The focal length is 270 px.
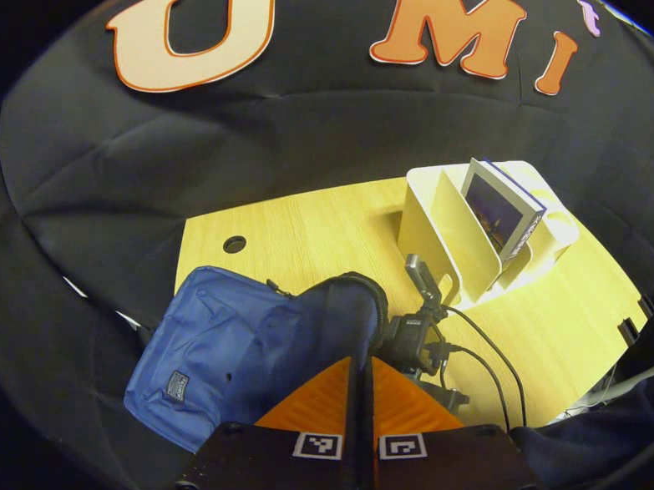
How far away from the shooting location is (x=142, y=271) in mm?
664

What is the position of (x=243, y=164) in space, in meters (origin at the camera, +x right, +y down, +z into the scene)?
(-0.193, -0.206, 0.564)

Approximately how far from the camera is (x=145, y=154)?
1.449ft

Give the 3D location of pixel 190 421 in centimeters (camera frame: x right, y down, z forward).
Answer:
(-18.6, 25.3, 24.0)

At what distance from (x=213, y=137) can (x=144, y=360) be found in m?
0.474

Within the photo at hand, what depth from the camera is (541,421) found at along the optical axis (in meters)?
0.253

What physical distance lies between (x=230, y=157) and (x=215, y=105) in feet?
0.491

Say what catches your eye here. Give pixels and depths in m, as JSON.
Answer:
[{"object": "table", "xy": [322, 234], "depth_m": 0.614}, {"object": "schoolbag", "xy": [215, 347], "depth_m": 0.331}, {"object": "bookshelf", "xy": [455, 230], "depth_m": 0.475}]

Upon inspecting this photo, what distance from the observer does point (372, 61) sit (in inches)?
14.76

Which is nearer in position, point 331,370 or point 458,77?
point 331,370

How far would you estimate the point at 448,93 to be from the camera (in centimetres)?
46.1

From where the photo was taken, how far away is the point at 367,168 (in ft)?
2.158

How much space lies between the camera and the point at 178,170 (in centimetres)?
52.0

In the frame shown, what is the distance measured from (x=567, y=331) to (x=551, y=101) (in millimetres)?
737

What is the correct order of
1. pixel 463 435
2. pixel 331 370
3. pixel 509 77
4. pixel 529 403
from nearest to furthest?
pixel 463 435, pixel 331 370, pixel 529 403, pixel 509 77

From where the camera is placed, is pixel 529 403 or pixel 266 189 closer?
pixel 529 403

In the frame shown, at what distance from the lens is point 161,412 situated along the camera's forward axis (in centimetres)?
23.5

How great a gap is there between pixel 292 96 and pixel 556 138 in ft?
2.968
